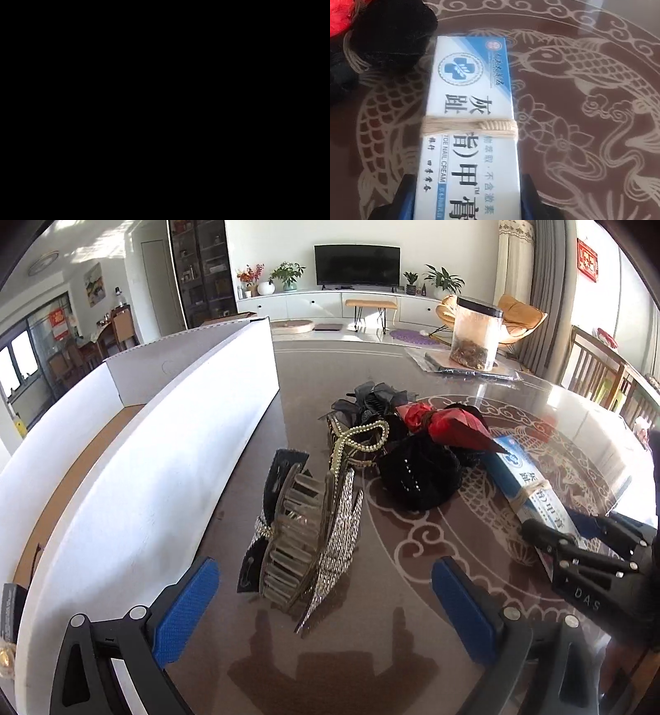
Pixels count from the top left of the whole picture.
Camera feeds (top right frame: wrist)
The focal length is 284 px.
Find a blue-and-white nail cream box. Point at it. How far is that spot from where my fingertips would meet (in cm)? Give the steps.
Where the fingertips would meet: pixel (467, 189), depth ~ 12.9 cm
Blue-and-white nail cream box: pixel (469, 163), depth ~ 11.1 cm
Ahead = object depth - fingertip depth = 11.1 - 12.9 = -1.8 cm
Right of the fingertips ~ 0.1 cm
Down from the fingertips ~ -1.6 cm
Distance = sqrt(ahead**2 + right**2 + down**2) = sqrt((-1.8)**2 + 0.1**2 + (-1.6)**2) = 2.4 cm
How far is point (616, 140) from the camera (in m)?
0.147
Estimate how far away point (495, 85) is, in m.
0.136
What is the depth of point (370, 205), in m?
0.126
